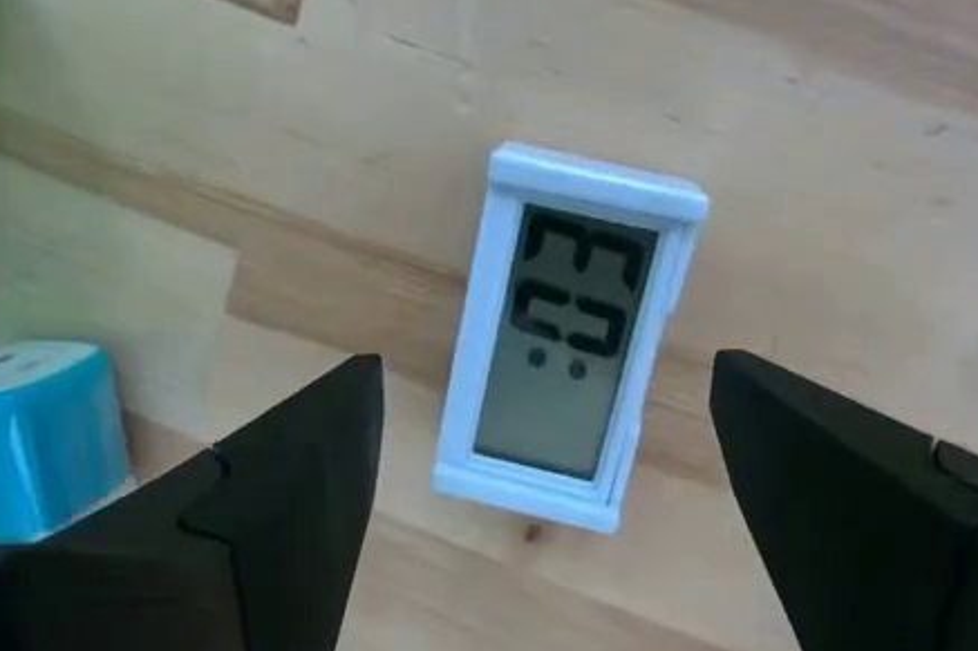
Getting the TCP in line with the grey digit display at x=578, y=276 takes 3 millimeters to the right and 12 millimeters up.
In the eye-in-hand camera, the up/down gap between the gripper's aim and the small white clock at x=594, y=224 is 21 millimeters up.
Measured along the approach axis, the fingertips are short of the small white clock by 17 millimeters.
The sideways correction needed to align the end effector with the small white clock is 5 millimeters to the right.
Along the gripper's pointing direction, the grey digit display lies ahead of the fingertips by 16 millimeters.
